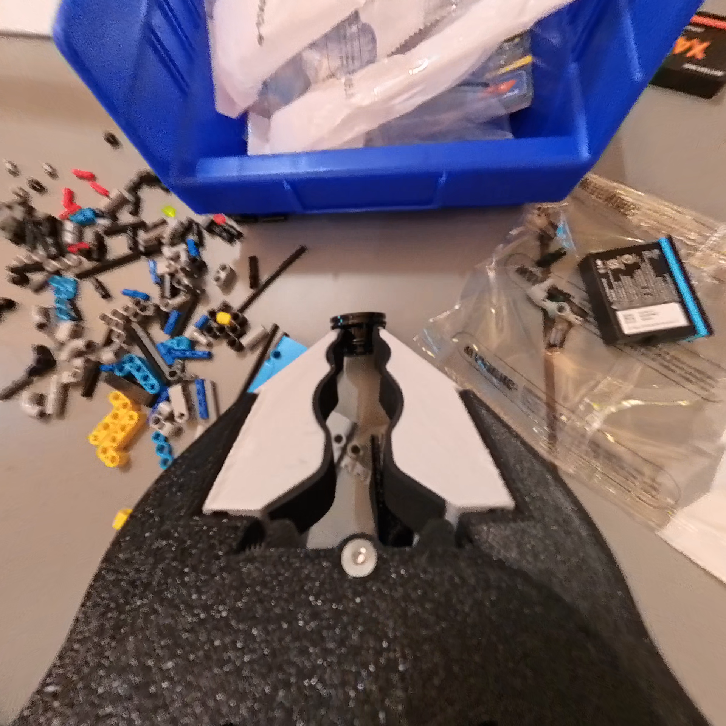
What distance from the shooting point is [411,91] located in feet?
0.451

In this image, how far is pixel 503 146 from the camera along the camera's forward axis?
138mm

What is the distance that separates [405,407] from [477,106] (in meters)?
0.186

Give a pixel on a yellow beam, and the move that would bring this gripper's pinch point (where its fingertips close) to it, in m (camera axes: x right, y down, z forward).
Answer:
(114,428), offset (-0.146, 0.054, 0.027)

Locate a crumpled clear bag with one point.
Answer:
(549, 373)

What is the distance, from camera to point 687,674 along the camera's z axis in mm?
134

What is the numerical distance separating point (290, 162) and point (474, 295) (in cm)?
12.0

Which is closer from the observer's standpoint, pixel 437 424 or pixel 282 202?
pixel 437 424

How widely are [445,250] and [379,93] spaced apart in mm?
84

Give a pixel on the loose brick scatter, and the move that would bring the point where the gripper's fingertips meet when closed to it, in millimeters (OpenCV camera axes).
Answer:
[118, 314], offset (-159, -16, 46)

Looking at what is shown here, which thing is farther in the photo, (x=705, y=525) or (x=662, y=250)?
(x=662, y=250)

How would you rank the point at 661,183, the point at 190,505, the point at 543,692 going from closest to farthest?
1. the point at 543,692
2. the point at 190,505
3. the point at 661,183

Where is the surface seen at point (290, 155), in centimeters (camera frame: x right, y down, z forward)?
(-3.6, -10.2, 15.0)

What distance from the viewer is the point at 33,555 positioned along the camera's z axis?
17.8 centimetres

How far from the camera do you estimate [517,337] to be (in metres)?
0.171

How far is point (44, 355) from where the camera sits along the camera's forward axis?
0.196 metres

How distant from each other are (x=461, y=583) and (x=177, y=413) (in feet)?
0.583

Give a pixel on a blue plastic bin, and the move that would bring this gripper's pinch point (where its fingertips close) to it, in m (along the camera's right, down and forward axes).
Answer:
[353, 176], offset (-0.004, -0.074, -0.006)

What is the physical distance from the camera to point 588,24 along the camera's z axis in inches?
5.10

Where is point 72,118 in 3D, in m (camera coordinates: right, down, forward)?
(-0.230, -0.194, 0.241)

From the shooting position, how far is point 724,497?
0.137m
